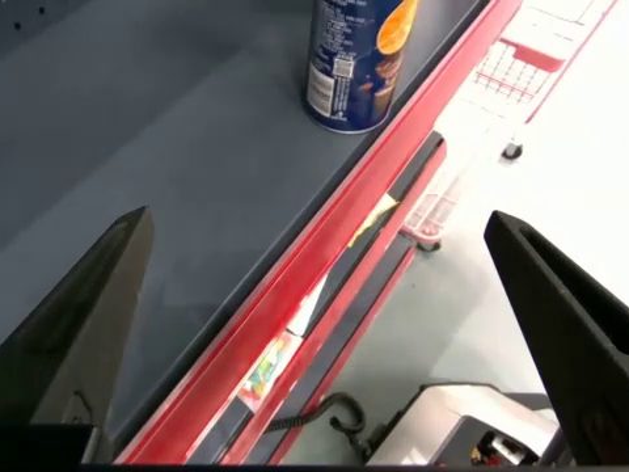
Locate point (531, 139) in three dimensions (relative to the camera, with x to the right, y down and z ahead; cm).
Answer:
(78.1, -34.7, 160.3)

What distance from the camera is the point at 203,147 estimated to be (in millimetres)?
303

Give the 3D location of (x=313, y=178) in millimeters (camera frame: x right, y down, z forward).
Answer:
(-1, -38, 292)

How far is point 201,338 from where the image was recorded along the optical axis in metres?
0.233

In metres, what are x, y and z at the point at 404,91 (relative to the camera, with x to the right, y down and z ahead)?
(0.069, -0.112, 0.340)

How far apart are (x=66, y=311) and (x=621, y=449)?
10.7 centimetres

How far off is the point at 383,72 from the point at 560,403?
0.754 ft

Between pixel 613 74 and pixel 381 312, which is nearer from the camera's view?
pixel 381 312

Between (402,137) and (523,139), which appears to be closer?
(402,137)

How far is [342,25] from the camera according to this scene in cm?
24.9

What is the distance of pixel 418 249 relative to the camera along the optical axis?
132.4 cm

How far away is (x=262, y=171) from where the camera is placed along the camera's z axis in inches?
11.59

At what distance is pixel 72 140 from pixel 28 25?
13.2 centimetres

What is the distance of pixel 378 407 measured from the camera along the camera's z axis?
3.635ft

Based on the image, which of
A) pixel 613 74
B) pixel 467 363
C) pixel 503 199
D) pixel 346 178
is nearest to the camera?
pixel 346 178

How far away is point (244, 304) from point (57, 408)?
17.9cm

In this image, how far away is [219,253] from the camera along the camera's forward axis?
0.260 metres

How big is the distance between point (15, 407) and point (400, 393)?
1168mm

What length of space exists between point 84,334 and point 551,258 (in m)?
0.107

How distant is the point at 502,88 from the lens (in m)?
0.780

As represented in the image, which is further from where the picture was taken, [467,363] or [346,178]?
[467,363]

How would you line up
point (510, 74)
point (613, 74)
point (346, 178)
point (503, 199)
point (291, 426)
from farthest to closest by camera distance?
point (613, 74) → point (503, 199) → point (291, 426) → point (510, 74) → point (346, 178)

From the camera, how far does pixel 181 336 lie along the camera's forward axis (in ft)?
0.762
